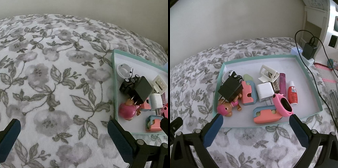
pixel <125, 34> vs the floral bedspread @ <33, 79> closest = floral bedspread @ <33, 79>
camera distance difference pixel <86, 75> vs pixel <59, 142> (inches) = 4
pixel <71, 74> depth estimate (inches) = 10
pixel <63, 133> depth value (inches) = 7
